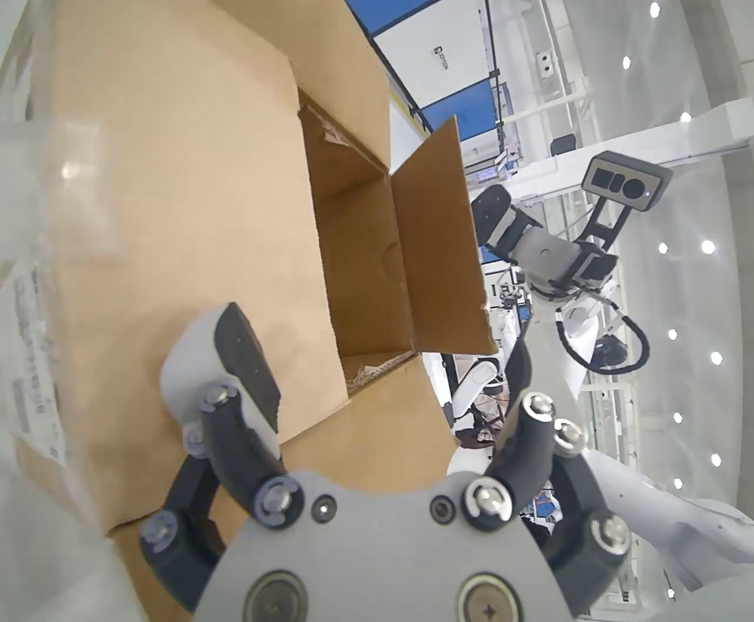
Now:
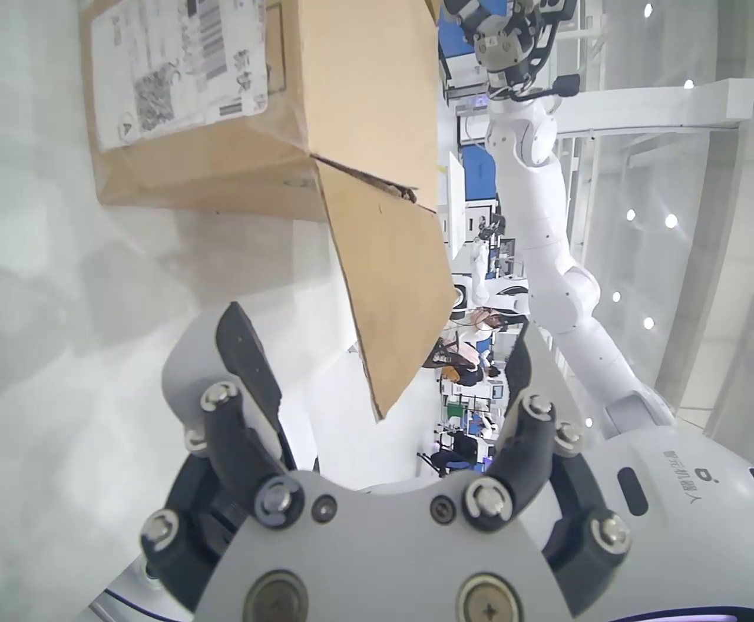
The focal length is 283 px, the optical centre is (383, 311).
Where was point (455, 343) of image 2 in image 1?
[499, 417]
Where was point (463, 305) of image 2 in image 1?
[498, 378]
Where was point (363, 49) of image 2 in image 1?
hidden
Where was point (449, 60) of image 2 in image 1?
hidden
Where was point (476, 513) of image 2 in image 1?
on the gripper
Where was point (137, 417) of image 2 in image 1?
out of view
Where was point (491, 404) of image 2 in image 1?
hidden
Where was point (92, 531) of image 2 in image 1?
out of view
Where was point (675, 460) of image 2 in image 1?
out of view
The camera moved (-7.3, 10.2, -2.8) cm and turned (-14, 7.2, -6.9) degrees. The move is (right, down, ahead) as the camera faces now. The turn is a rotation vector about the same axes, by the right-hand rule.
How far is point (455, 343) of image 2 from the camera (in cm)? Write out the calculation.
Same point in image 1: (499, 417)
Lens distortion: small
Without the rotation = (499, 417) rotated by (14, -7.2, 6.9) degrees = (446, 351)
Shift in x = 446 − 455 = -9 px, too small to triangulate
Depth by eye ≈ 270.4 cm
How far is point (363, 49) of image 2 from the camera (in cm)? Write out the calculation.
Same point in image 1: hidden, so can't triangulate
Depth by eye ≈ 14.4 cm
